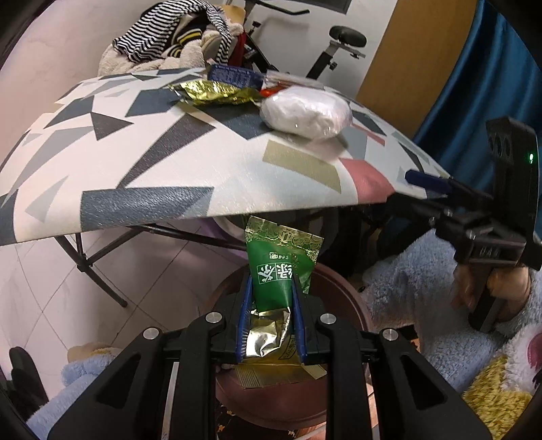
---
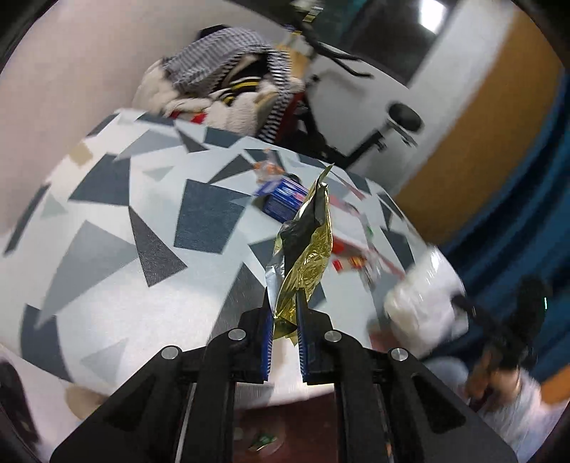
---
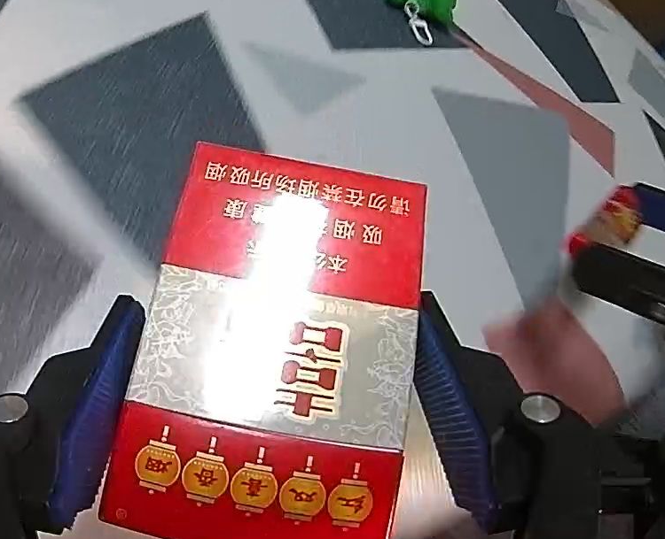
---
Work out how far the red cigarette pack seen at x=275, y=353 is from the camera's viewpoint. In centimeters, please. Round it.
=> 10 cm.
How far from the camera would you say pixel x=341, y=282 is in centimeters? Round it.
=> 11 cm.
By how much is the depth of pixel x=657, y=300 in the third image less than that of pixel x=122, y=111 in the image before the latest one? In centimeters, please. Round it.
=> 23 cm.
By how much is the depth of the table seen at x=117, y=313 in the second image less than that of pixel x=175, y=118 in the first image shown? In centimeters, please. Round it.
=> 6 cm.
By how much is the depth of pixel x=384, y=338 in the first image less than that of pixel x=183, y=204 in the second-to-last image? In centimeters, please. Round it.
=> 24 cm.
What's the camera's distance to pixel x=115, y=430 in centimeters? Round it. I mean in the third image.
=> 9 cm.
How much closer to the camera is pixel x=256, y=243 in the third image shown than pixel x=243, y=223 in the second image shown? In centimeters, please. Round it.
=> 22 cm.
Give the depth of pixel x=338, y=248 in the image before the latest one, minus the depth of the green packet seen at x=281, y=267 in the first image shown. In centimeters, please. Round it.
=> 25 cm.
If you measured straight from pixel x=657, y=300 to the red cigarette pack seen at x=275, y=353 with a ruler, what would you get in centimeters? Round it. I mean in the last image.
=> 13 cm.
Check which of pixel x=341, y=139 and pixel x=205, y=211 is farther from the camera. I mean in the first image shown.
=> Pixel x=341, y=139.
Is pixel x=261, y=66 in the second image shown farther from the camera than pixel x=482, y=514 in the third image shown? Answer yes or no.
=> Yes.
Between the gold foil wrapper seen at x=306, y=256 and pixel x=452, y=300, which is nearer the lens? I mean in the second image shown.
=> The gold foil wrapper seen at x=306, y=256.
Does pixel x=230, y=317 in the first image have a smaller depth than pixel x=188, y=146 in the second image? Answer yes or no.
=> Yes.
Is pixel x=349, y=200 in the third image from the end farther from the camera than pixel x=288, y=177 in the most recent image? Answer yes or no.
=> Yes.
